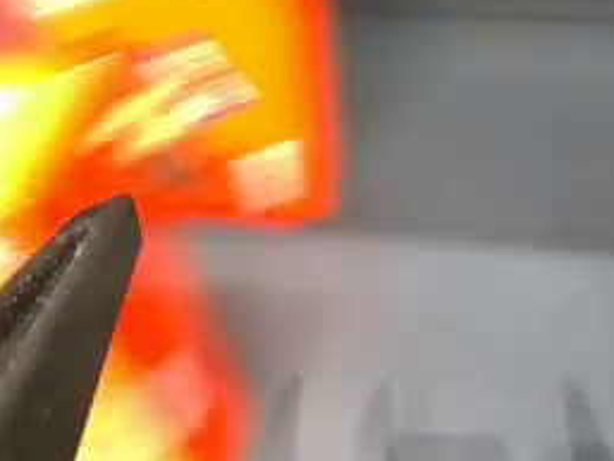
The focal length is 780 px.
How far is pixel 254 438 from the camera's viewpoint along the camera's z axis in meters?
0.292

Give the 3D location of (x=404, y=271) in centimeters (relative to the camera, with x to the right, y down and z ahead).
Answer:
(4.3, 1.8, 33.5)

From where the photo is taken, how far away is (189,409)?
237mm

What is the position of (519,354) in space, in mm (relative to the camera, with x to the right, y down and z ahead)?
(85, 50, 302)

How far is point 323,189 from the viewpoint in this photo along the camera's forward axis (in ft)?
1.146

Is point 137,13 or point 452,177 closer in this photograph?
point 137,13

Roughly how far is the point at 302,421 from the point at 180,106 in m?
0.130

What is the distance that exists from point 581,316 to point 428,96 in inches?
5.78

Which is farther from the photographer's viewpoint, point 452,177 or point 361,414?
point 452,177

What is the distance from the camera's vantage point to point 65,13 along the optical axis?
28.4 centimetres

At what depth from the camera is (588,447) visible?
10.85 inches

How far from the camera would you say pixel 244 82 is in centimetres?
29.9

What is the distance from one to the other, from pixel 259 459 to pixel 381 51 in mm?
237

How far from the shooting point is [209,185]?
1.136 ft

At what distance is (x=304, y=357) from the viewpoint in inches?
12.27

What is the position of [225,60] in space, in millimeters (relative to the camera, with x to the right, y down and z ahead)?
(-29, -61, 292)

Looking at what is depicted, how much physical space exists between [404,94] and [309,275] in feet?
0.399

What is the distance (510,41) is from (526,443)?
0.234m

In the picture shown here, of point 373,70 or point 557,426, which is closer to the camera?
point 557,426

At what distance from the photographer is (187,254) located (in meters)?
0.352

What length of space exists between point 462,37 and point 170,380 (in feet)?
0.933
